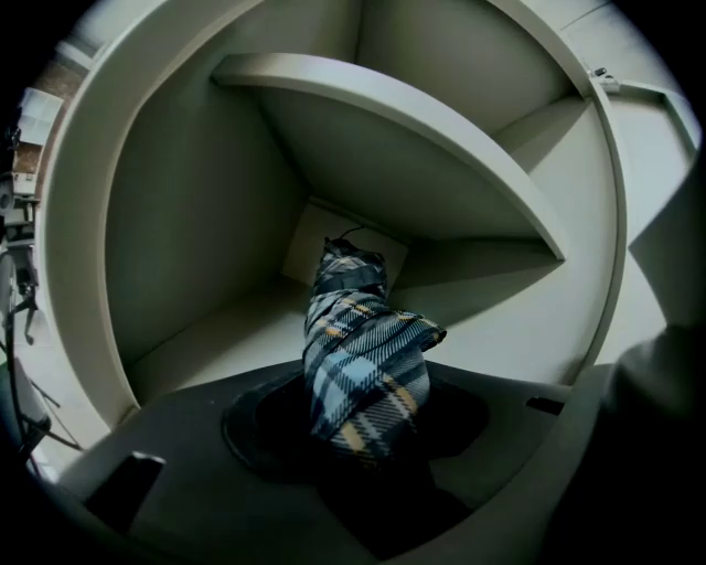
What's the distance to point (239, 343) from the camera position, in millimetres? I'd say 150 mm.
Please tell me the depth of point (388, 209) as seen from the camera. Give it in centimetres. Close to 23.2 cm.
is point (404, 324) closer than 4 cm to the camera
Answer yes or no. No
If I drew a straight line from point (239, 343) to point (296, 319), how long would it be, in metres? Best guess: 0.111 m.
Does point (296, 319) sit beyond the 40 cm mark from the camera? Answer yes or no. No
